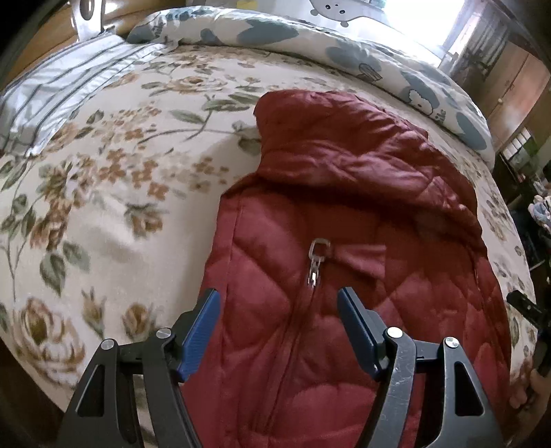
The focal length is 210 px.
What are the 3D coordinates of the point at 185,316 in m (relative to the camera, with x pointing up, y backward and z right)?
(-0.037, -0.086, -0.042)

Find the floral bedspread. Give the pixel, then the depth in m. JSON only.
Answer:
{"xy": [114, 179], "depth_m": 0.213}

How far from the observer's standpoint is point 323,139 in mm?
225

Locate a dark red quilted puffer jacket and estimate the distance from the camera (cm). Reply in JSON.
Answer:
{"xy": [362, 214], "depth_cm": 21.1}

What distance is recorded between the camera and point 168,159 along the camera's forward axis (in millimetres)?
248

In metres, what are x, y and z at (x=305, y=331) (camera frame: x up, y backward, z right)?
(-0.071, -0.147, 0.020)

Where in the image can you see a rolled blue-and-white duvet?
[344, 52]

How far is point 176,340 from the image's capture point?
0.229ft

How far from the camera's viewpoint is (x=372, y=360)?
6.5 centimetres

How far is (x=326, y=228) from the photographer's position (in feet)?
0.651

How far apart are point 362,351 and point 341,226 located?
141 mm

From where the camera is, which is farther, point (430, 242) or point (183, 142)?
point (183, 142)

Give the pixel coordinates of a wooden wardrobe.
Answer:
(517, 86)

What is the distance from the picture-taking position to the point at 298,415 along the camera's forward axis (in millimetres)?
108

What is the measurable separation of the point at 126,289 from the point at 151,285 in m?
0.027

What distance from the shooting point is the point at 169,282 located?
174 millimetres

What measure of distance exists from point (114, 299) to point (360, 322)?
0.655 feet

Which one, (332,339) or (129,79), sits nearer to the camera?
(332,339)

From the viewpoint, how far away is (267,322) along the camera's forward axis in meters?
0.140

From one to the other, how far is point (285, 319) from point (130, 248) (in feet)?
0.537
